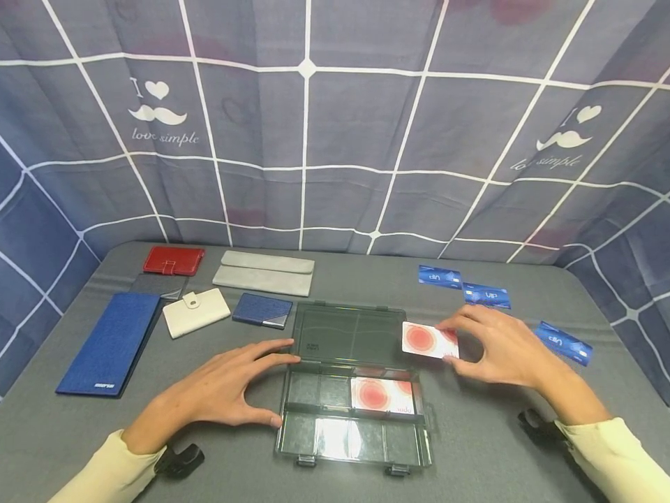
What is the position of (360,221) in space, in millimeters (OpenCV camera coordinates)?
(51, -67, 661)

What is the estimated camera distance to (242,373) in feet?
1.41

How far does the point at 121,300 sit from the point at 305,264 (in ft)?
1.12

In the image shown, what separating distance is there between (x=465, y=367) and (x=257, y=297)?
1.189ft

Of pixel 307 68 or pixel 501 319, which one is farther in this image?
pixel 501 319

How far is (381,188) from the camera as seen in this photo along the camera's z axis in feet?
1.91

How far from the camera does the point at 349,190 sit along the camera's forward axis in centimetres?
59.3

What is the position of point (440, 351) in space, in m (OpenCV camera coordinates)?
(0.158, 0.167, 0.502)

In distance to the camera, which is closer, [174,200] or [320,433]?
[320,433]

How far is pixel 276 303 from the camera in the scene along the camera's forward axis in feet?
1.94

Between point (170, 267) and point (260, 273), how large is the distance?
17.7 centimetres

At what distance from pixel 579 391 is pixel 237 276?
21.57 inches

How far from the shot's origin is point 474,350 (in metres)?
0.57

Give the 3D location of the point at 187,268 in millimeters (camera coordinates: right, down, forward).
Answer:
(-297, 38, 626)

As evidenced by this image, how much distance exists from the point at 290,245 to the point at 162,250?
0.27 meters

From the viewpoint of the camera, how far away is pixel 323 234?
0.70 m

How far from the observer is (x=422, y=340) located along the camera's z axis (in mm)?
511

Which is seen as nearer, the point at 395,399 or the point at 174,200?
the point at 395,399

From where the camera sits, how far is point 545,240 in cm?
68.9

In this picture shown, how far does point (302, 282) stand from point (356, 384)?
0.23 m

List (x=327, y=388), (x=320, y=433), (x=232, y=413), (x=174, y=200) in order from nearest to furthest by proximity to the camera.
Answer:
(x=232, y=413)
(x=320, y=433)
(x=327, y=388)
(x=174, y=200)

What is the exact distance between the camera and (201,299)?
0.57 metres

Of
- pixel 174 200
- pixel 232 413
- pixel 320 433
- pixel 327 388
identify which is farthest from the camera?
pixel 174 200
